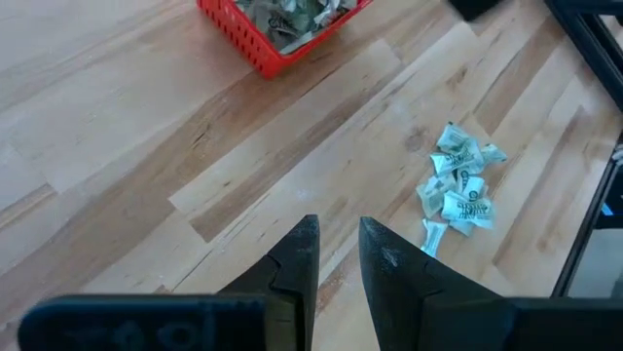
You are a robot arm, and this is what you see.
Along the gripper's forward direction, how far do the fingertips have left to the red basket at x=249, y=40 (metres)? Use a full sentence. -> The approach depth from the fingertips to the red basket at x=249, y=40 is about 0.168 m.
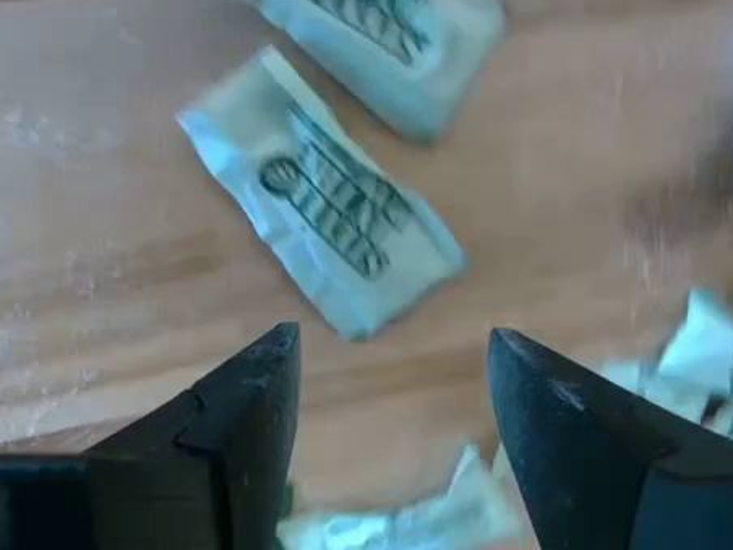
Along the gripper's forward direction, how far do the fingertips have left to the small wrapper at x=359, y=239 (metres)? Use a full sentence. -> The approach depth from the fingertips to the small wrapper at x=359, y=239 is about 0.009 m.
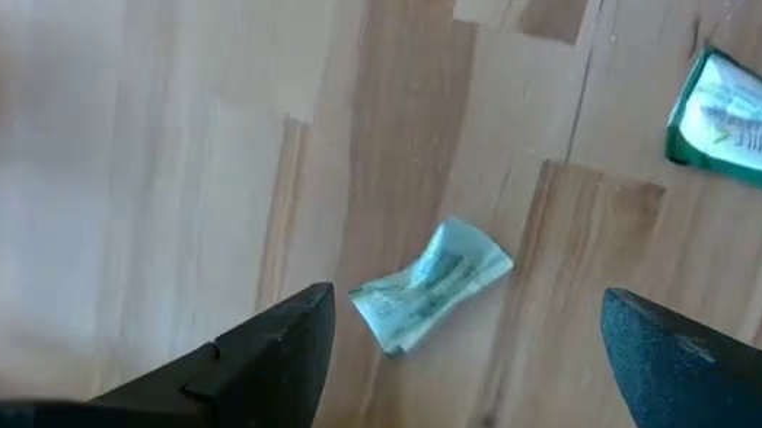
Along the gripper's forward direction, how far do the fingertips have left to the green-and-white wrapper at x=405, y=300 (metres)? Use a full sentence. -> The approach depth from the fingertips to the green-and-white wrapper at x=405, y=300 is about 0.066 m.
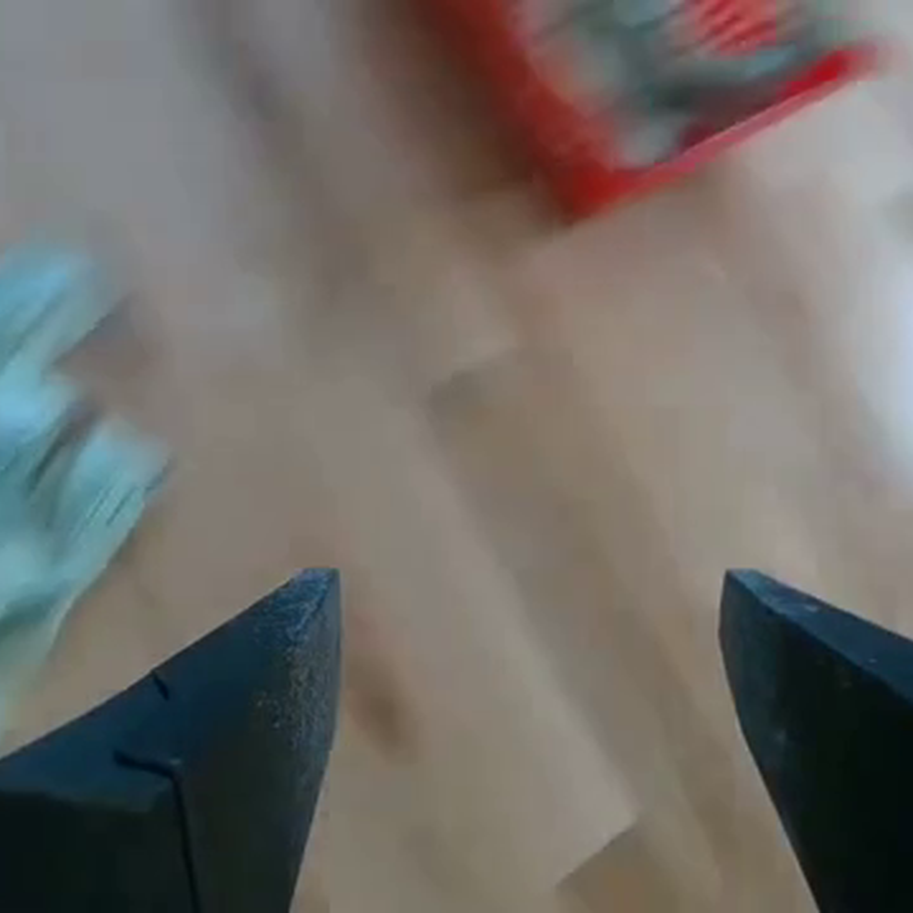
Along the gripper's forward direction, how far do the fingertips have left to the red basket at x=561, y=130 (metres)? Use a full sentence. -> The approach depth from the fingertips to the red basket at x=561, y=130 is about 0.163 m.
